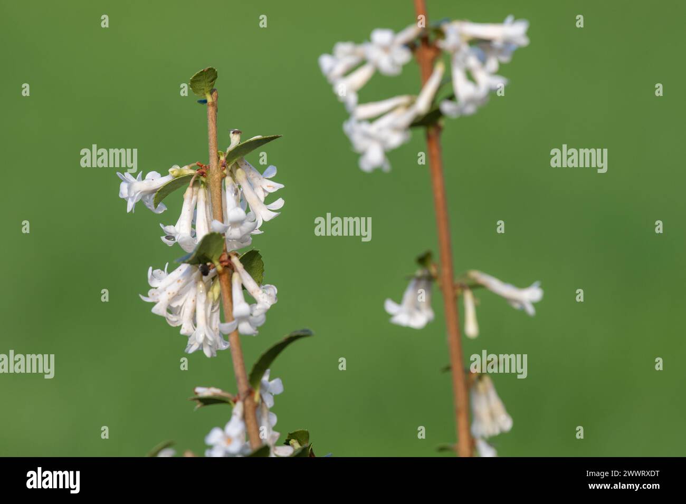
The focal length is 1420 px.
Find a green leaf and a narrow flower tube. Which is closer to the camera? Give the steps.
Green leaf: at (273, 355), depth ≈ 33.5 cm
Narrow flower tube: at (511, 291), depth ≈ 30.1 cm
Depths: 30.1 < 33.5
Answer: narrow flower tube
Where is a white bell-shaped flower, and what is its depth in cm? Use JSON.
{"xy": [206, 325], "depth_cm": 35.6}
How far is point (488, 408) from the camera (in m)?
0.301
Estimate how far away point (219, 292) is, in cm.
35.9
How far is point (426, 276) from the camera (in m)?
0.298
